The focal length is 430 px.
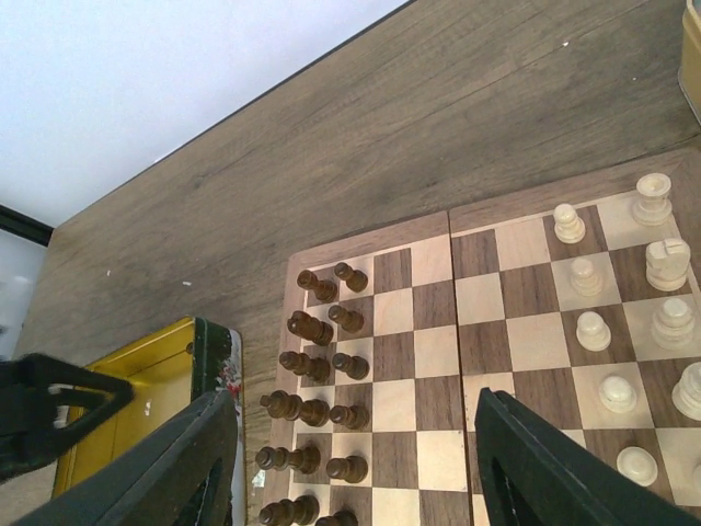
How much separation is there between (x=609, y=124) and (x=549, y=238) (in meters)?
0.106

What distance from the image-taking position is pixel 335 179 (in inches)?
16.30

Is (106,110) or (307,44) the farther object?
(106,110)

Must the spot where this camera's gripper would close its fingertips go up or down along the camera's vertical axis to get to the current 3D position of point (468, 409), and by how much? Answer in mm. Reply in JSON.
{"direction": "down", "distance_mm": 48}

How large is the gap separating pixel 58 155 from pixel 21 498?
0.471 metres

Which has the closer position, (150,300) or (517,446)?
(517,446)

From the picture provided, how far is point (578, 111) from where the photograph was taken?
1.006 feet

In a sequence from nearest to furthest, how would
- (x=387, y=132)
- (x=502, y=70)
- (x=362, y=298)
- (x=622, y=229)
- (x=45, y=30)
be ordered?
(x=622, y=229)
(x=362, y=298)
(x=502, y=70)
(x=387, y=132)
(x=45, y=30)

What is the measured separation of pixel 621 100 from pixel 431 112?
0.148 m

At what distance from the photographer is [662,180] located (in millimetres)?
206

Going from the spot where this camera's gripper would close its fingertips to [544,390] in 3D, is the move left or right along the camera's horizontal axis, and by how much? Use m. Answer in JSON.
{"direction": "right", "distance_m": 0.102}

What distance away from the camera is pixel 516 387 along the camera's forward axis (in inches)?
9.13

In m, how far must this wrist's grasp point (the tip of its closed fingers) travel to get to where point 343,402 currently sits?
0.198

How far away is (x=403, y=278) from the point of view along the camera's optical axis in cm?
29.8

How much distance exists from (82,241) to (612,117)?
2.339 ft

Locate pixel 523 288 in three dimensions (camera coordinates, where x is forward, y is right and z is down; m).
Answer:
(0.251, 0.103, 0.015)

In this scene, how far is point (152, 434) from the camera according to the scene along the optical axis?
0.229ft

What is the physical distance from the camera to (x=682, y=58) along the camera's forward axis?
261 mm

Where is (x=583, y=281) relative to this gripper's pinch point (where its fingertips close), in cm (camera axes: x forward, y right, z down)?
(12.3, 11.9, -2.5)

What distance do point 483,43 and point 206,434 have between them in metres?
0.411

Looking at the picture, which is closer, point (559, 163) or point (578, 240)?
point (578, 240)

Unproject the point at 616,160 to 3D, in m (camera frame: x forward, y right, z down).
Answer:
(0.278, 0.176, -0.067)

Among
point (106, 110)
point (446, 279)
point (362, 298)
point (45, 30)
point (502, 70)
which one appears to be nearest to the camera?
point (446, 279)

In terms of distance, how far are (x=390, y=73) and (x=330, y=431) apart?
34.5 cm

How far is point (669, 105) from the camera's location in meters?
0.274

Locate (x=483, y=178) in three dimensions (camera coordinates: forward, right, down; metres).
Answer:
(0.327, 0.103, -0.065)

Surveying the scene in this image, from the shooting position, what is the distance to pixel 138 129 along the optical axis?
0.623 metres
